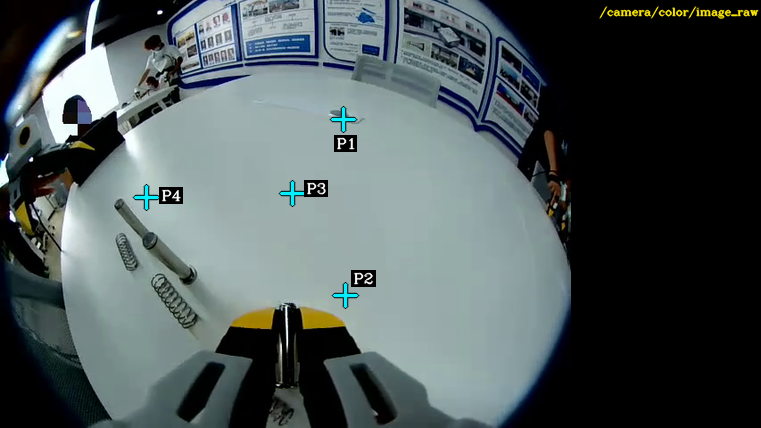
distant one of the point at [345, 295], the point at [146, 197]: The point at [146, 197]
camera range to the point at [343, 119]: 12.5 inches
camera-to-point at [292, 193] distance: 7.6 inches
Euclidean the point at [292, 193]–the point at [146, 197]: 7.9 inches
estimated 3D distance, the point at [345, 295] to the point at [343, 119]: 12.7 inches
